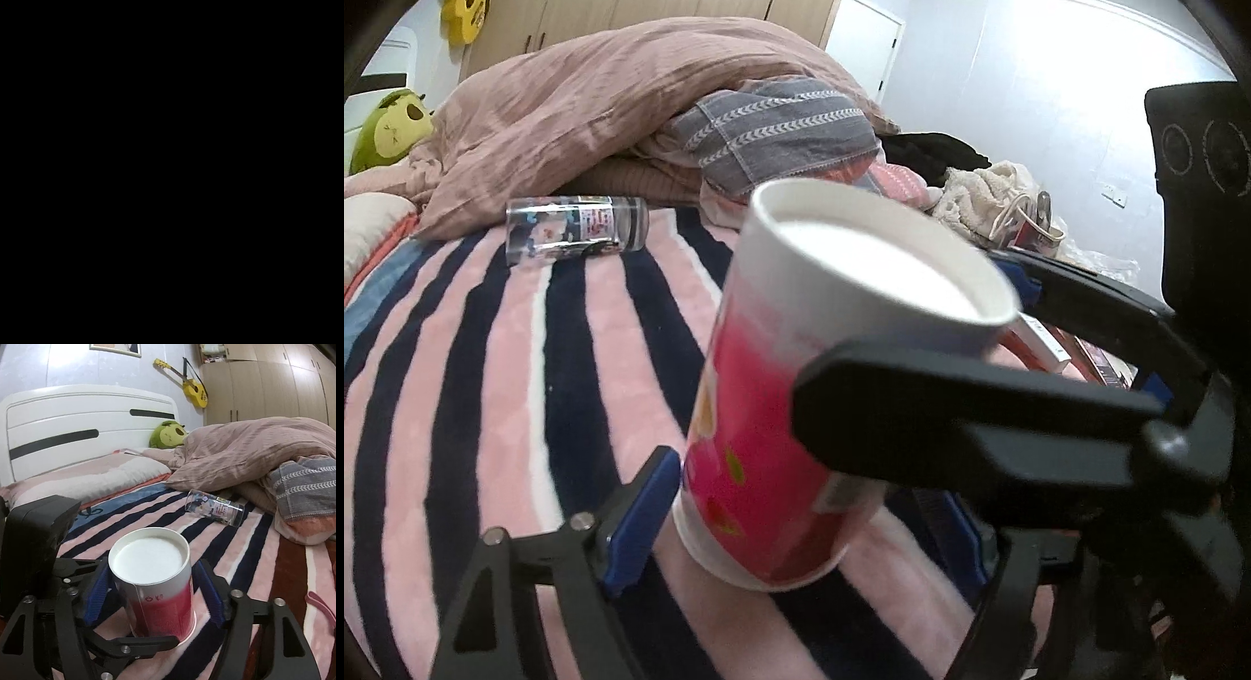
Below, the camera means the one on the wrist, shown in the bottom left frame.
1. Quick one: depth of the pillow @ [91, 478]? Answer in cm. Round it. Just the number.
46
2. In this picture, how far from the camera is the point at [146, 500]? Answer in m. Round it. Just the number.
0.50
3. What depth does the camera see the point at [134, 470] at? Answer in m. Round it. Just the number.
0.59
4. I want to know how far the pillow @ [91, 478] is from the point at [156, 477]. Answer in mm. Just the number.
278
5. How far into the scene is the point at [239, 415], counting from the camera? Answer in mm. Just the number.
1598
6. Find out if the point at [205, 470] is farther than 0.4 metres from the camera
Yep
